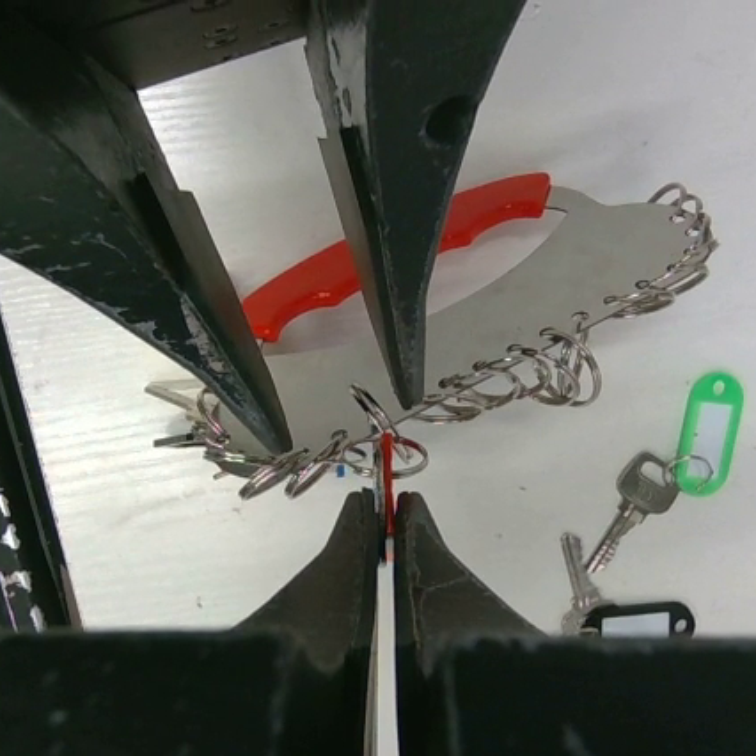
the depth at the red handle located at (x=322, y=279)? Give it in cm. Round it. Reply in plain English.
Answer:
About 22 cm from the camera.
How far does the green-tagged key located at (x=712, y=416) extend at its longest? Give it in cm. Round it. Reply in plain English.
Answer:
around 5 cm
